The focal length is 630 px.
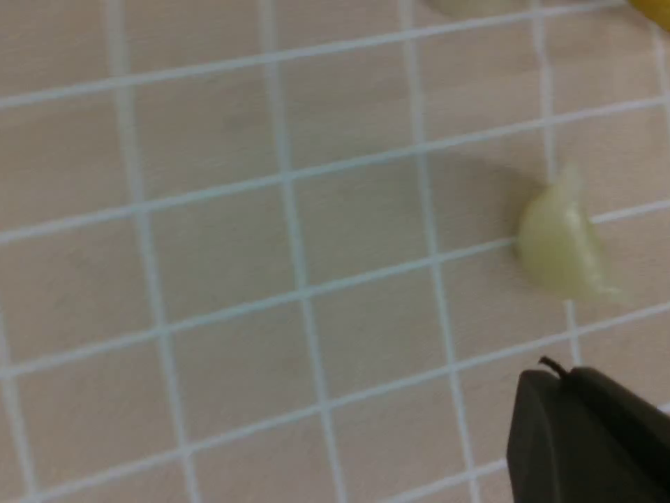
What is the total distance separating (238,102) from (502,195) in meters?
0.102

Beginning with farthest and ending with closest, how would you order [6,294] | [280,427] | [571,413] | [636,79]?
[636,79]
[280,427]
[6,294]
[571,413]

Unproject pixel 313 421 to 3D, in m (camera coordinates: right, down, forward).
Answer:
(-0.008, 0.060, 0.223)

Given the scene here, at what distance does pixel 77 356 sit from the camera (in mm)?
205

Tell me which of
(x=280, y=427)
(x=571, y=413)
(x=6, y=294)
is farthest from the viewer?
(x=280, y=427)

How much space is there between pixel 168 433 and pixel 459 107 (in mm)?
154

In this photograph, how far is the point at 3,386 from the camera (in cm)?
20.0

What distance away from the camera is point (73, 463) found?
0.206 metres

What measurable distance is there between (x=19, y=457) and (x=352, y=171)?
5.77 inches

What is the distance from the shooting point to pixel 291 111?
218 millimetres

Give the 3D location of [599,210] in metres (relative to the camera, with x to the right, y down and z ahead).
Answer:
(0.100, -0.015, 0.244)

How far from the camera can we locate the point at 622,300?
0.248m

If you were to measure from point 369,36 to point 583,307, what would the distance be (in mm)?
129

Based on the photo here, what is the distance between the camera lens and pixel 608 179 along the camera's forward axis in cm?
24.5

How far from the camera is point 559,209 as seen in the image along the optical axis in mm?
241

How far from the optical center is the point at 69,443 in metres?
0.206

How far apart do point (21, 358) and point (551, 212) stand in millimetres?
193

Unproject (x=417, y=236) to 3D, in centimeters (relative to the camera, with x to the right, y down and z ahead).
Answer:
(3.0, -0.5, 22.9)

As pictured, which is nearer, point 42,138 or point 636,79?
point 42,138

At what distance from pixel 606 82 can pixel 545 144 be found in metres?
0.034

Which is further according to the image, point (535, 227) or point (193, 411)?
point (535, 227)

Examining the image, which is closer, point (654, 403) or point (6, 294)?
point (6, 294)

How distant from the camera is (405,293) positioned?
22.9 cm
